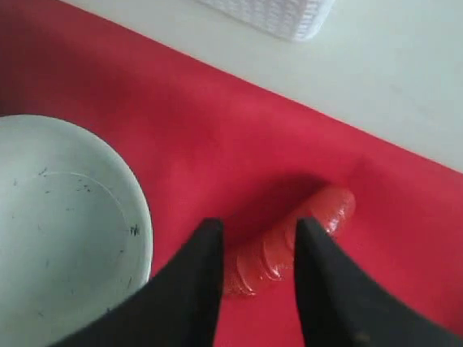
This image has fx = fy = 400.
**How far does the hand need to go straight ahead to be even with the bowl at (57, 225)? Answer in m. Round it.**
0.10 metres

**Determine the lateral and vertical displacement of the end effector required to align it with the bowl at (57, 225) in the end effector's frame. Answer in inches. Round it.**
5 inches left, 2 inches down

